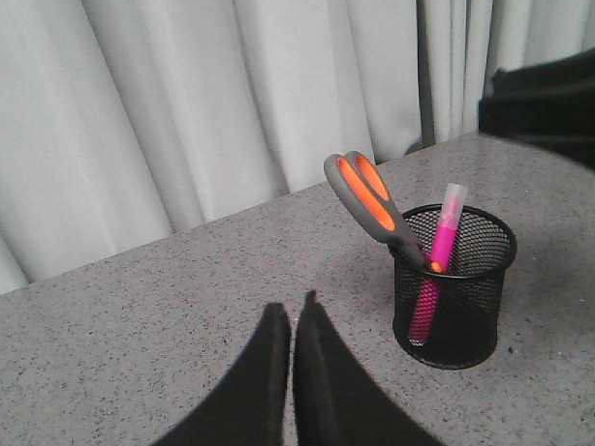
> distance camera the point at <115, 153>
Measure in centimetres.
47.4 cm
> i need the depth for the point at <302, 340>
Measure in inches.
3.7 in
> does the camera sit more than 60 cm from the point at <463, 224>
no
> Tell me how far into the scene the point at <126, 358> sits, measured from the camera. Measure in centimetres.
41.4 cm
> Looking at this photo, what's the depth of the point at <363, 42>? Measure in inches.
23.2 in
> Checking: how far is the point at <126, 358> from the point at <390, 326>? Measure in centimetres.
22.6 cm
